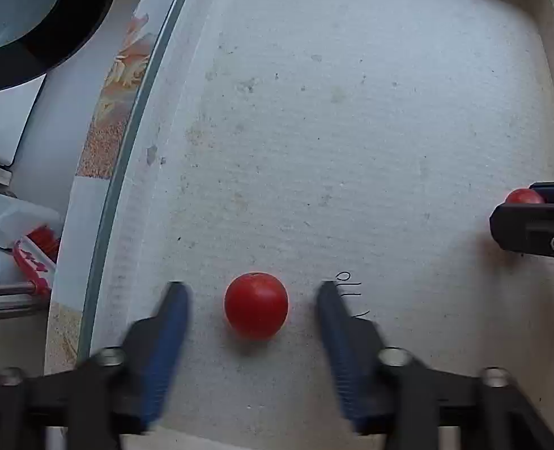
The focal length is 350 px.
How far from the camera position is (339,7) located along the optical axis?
6.02 inches

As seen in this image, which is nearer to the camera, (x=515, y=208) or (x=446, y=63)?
(x=515, y=208)

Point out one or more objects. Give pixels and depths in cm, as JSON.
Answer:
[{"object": "red tomato", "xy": [256, 305], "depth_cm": 11.5}]

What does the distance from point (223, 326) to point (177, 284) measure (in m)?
0.029

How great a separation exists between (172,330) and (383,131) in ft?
0.373

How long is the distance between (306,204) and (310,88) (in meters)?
0.052

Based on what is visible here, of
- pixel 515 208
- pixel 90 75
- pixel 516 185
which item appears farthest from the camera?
pixel 90 75

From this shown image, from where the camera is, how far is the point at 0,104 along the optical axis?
0.593m

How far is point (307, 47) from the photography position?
0.489ft

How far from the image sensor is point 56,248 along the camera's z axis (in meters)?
0.578

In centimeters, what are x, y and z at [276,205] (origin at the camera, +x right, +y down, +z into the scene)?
(0.0, -0.8, 13.8)

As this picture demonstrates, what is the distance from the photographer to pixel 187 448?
0.383ft

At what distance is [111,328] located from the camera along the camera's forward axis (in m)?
0.118

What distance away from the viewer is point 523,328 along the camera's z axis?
0.422 feet

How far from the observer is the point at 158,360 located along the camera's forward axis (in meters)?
0.081

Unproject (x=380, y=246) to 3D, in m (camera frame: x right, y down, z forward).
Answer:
(0.041, 0.009, 0.135)

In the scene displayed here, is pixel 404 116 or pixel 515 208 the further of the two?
pixel 404 116

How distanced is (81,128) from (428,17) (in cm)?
83.2
